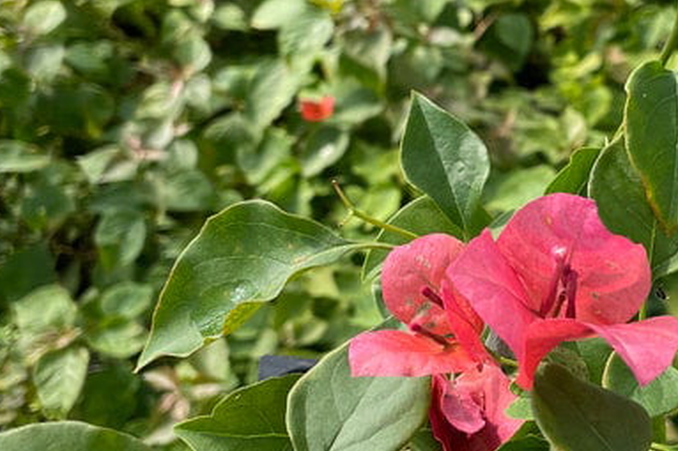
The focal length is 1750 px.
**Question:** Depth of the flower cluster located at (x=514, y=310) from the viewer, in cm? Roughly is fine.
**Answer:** 35 cm.

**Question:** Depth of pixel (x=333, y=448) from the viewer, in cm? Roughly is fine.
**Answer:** 37 cm.

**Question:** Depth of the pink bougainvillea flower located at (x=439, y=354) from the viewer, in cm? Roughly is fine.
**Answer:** 36 cm.

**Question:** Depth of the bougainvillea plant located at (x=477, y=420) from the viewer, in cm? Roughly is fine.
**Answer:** 36 cm.

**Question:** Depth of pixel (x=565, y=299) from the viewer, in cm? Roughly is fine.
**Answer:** 36 cm.

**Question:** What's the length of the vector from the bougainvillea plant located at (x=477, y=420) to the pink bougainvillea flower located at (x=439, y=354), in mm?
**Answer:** 16 mm.

